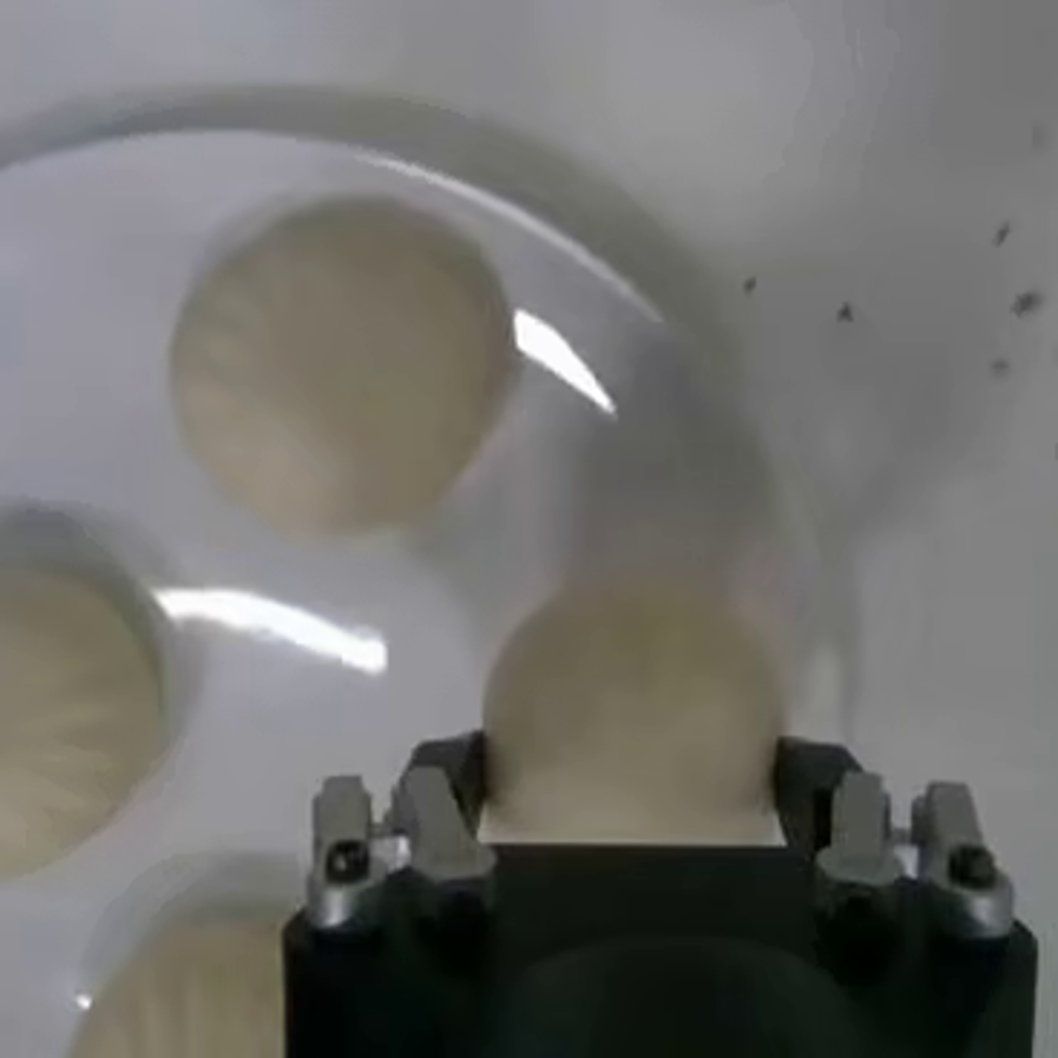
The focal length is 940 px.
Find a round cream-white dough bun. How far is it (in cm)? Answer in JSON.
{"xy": [346, 332], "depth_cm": 26.6}
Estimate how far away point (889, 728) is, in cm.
31.5
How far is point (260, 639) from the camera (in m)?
0.289
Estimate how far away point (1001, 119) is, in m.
0.301
